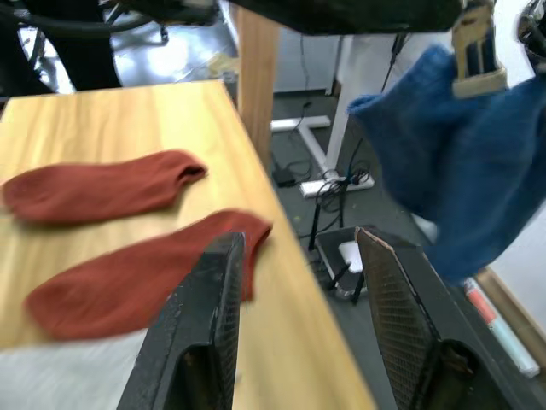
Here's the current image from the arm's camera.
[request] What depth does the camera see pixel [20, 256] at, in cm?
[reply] 29.5 centimeters
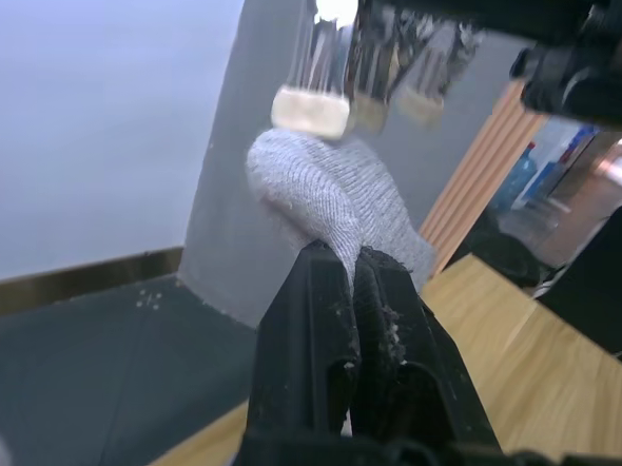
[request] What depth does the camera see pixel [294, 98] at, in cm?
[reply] 11.6 centimeters
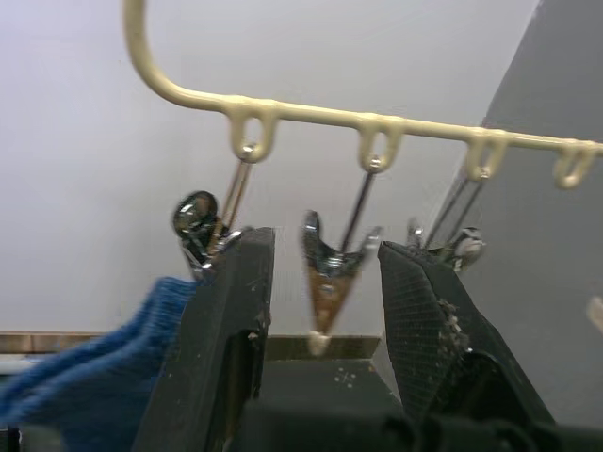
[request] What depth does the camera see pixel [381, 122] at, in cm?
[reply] 17.0 centimeters
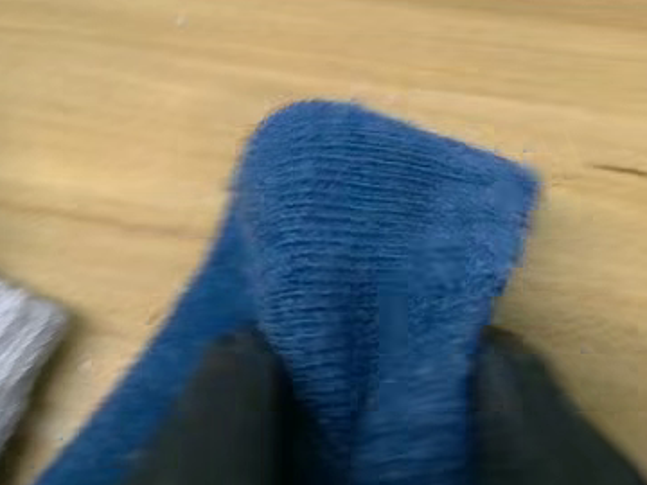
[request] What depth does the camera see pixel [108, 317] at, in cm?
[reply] 11.9 centimeters
